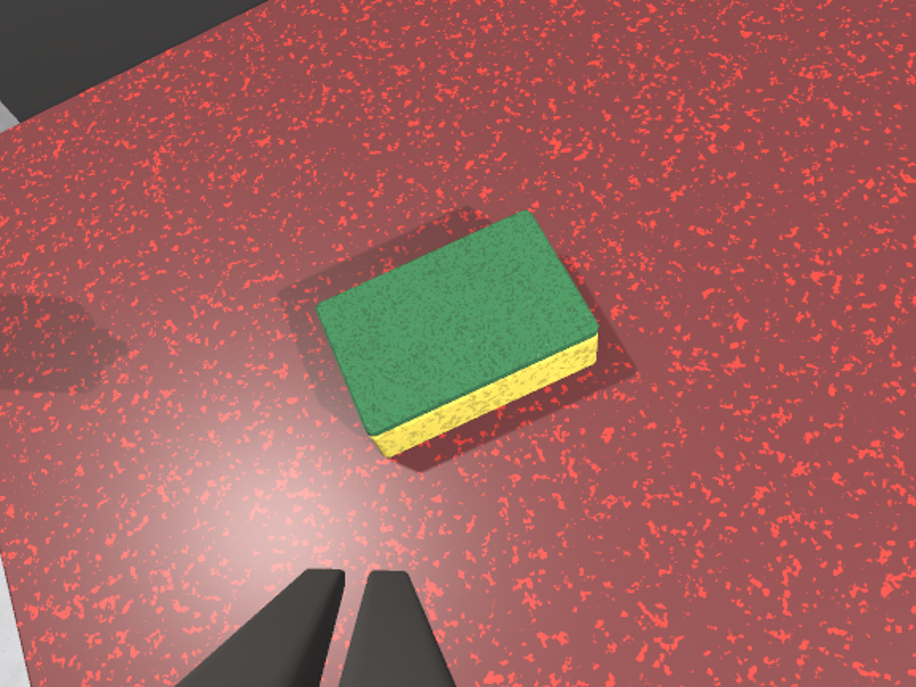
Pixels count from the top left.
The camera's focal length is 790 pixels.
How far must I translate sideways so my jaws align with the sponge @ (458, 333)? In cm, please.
Right by 1.9 cm.
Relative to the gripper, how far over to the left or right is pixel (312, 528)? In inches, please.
Left by 1.6 in.
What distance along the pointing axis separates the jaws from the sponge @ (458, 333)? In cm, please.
~17.6 cm.
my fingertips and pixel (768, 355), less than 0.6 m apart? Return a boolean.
True
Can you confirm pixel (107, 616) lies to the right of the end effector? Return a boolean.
False
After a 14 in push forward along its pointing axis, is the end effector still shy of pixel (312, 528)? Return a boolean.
False
